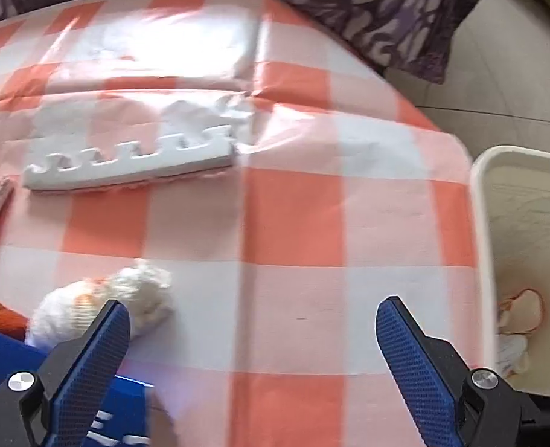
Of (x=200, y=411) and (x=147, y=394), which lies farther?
(x=200, y=411)

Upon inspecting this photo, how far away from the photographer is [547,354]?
336 millimetres

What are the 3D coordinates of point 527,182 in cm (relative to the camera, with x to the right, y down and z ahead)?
(19.8, -3.0, 24.0)

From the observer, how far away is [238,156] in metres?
0.214

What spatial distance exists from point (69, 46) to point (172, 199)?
204 mm

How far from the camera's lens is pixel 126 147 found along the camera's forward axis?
0.203 m

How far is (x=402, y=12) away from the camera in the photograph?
0.326 meters

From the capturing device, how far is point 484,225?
0.646ft

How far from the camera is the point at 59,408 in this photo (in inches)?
2.55

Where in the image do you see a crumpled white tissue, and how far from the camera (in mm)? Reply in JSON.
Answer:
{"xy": [138, 290], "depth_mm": 164}

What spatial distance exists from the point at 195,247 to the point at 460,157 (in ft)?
0.601

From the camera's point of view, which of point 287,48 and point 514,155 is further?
point 287,48

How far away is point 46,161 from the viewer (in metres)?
0.222

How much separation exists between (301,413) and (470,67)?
720 mm

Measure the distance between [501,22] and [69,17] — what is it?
36.57 inches

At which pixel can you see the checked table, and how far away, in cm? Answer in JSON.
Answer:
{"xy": [291, 232], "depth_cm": 19.9}

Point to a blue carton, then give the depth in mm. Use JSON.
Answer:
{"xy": [116, 437], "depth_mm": 127}

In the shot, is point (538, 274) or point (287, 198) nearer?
point (287, 198)

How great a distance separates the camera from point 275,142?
22.3cm

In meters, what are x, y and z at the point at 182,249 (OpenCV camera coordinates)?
(-0.050, 0.014, 0.196)
